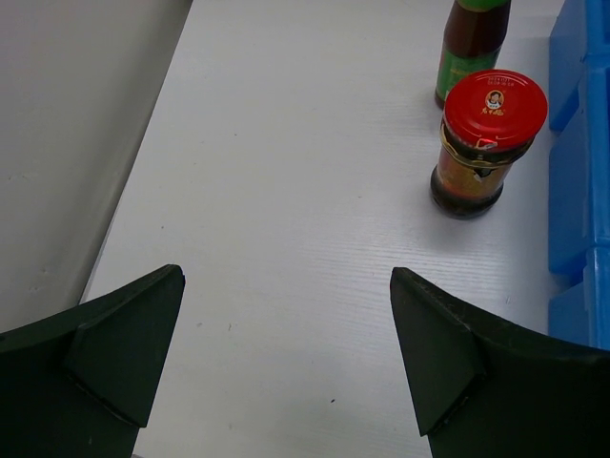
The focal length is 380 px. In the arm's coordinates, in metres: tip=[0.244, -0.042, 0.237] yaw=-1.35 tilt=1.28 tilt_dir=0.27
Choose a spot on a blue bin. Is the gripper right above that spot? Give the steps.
Blue bin: pixel (579, 43)
Where the gripper would land: (337, 339)
Error right in the image ≈ 0.220 m
Error up in the image ≈ 0.223 m
Image right, in the arm's axes = (cos(yaw), sin(yaw)) = (cos(-1.35), sin(-1.35)) = (0.219, -0.976)
Image up, in the arm's axes = (-sin(yaw), cos(yaw)) = (0.976, 0.219)
Move = error right · image right + error up · image up = 0.220 · (0.219, -0.976) + 0.223 · (0.976, 0.219) = (0.266, -0.166) m
Goal = tip + move = (0.244, -0.042) + (0.266, -0.166) = (0.510, -0.208) m
Distance to move = √(0.266² + (-0.166)²) = 0.314 m
Lined up (within 0.02 m)? 0.314 ≥ 0.02, so no
